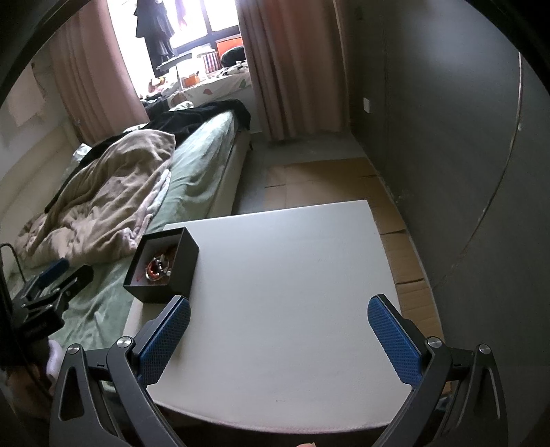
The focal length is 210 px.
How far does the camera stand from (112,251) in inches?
15.71

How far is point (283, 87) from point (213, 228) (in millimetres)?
1329

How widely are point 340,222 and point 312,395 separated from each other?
0.269 m

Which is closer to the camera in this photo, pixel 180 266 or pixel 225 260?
pixel 180 266

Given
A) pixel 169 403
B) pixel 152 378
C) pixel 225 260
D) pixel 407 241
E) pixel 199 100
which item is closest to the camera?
pixel 152 378

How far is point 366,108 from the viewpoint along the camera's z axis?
1047 millimetres

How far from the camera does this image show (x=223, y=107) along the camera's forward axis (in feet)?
3.535

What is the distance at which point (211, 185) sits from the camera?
2.562 feet

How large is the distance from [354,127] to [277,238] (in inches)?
56.90

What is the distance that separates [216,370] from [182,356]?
0.194ft

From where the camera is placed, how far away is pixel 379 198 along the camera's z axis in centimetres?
99.3

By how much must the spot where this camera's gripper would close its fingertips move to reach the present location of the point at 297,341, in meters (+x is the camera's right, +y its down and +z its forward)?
(0.023, 0.094, 0.111)

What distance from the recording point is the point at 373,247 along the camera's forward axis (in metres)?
0.303

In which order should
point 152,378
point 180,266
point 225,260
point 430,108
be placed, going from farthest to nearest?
point 430,108 → point 225,260 → point 180,266 → point 152,378

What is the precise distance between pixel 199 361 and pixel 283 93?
157.3cm

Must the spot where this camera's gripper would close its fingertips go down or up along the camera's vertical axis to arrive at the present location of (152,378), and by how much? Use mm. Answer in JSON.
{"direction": "down", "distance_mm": 20}

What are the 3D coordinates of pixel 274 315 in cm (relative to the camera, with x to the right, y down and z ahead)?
(-0.4, 10.6, 27.0)

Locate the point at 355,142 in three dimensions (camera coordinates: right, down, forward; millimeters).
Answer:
(590, -717, 1425)

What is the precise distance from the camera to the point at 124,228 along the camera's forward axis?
419 millimetres

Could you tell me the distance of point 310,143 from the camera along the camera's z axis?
1.505 meters

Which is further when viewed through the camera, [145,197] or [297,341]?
[145,197]

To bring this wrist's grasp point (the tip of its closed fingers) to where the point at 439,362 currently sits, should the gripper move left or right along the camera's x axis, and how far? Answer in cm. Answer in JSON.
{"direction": "right", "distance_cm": 5.6}

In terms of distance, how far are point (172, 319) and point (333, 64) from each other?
1.616 meters

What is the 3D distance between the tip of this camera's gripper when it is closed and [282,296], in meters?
0.164

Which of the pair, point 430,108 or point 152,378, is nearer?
point 152,378

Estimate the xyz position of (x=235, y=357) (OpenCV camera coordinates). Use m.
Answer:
(-0.055, 0.156, 0.237)

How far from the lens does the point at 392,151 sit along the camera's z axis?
0.861m
